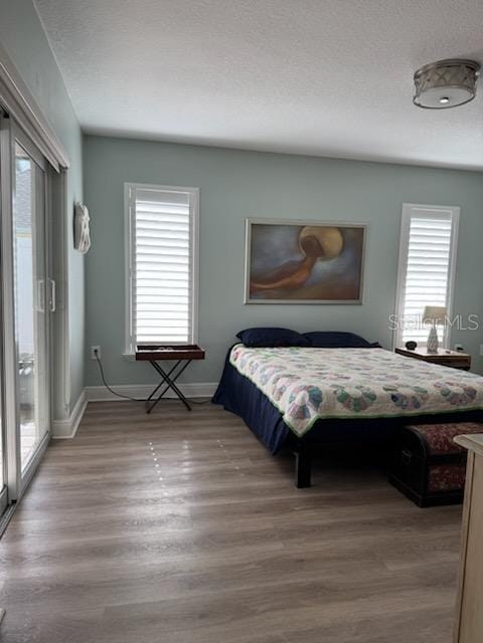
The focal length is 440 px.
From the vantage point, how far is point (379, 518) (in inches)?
96.4

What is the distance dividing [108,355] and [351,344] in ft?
8.38

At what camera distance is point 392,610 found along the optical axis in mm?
1765

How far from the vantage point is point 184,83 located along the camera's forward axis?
10.1ft

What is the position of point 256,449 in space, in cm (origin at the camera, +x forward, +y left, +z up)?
(338, -11, -97)

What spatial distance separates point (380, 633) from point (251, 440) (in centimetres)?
198

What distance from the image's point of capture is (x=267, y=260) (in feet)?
15.7

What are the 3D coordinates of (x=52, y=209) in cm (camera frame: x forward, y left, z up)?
(328, 139, 83)

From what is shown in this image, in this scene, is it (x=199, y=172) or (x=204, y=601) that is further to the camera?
(x=199, y=172)

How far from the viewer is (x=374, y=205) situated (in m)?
5.05

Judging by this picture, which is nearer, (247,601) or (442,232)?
(247,601)

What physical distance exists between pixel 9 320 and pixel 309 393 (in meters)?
1.75

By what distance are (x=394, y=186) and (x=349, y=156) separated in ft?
2.28

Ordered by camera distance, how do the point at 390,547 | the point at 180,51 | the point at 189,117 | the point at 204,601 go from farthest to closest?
the point at 189,117, the point at 180,51, the point at 390,547, the point at 204,601

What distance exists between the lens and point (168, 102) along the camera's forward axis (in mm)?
3439

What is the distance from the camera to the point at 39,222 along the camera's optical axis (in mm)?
3059

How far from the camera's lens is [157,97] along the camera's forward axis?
11.0 ft

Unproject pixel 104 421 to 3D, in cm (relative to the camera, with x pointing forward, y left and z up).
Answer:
(391, 121, -88)

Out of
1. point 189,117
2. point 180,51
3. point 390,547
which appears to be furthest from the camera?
point 189,117

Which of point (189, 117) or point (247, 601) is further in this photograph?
point (189, 117)

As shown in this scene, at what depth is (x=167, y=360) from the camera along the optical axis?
429 cm

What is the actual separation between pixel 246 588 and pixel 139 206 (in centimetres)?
361

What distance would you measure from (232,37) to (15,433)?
8.14 feet
